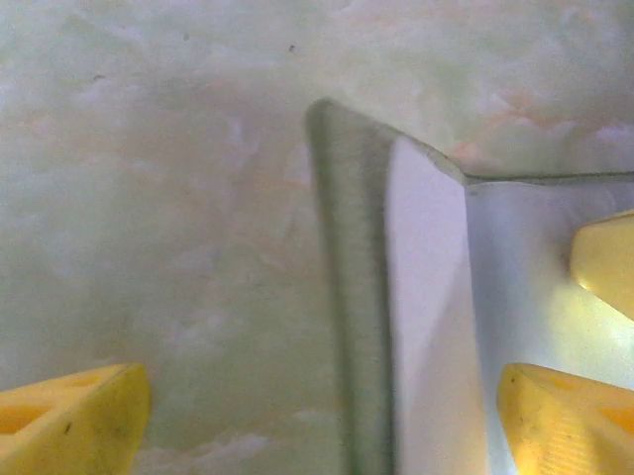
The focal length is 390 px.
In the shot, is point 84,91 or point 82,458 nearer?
point 82,458

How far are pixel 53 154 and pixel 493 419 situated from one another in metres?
0.135

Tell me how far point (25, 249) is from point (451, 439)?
0.118 m

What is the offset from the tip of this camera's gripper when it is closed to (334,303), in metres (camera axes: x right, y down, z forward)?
(0.004, -0.012, 0.011)

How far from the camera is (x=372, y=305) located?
10.8cm

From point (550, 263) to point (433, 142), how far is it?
0.051m

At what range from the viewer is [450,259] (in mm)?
107

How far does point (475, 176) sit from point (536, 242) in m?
0.027

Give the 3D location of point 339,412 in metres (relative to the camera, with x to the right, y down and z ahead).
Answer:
(0.006, 0.047, 0.104)

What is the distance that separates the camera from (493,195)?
0.377ft

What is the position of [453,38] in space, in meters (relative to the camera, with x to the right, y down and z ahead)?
(0.042, -0.062, 0.120)

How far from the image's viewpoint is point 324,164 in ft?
0.356

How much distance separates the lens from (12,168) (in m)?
0.093

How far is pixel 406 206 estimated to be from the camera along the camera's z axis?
107 millimetres

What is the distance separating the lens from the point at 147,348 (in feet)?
0.315

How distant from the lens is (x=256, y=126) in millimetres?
105

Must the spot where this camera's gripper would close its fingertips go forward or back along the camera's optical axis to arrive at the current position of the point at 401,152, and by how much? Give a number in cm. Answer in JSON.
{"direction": "forward", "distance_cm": 1.8}

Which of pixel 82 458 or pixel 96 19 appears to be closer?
pixel 82 458

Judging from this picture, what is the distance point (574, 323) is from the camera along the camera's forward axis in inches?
4.61

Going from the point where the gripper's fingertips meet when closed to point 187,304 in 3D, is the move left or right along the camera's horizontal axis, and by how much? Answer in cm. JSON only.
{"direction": "left", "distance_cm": 3.4}

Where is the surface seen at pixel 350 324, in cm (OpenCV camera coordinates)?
(0.9, 2.4, 10.6)

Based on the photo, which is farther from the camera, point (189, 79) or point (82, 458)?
point (189, 79)

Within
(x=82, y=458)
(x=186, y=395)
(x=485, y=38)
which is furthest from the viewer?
(x=485, y=38)

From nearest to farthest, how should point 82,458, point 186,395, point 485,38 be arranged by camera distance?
point 82,458 → point 186,395 → point 485,38

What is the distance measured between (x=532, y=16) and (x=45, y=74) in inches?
5.72

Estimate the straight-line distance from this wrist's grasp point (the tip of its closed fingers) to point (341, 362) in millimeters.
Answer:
12
